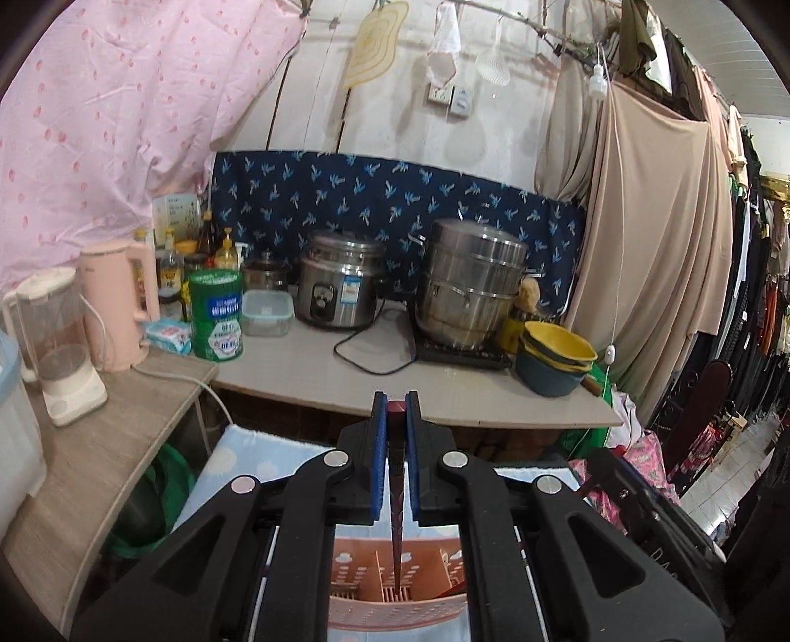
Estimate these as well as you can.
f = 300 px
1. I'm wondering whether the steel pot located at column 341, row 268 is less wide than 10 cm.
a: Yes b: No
b
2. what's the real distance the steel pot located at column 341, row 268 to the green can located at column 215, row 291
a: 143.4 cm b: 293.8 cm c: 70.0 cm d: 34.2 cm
d
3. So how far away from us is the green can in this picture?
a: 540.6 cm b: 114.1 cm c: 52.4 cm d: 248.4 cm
c
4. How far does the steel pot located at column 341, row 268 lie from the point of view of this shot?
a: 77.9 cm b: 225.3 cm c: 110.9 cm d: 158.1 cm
a
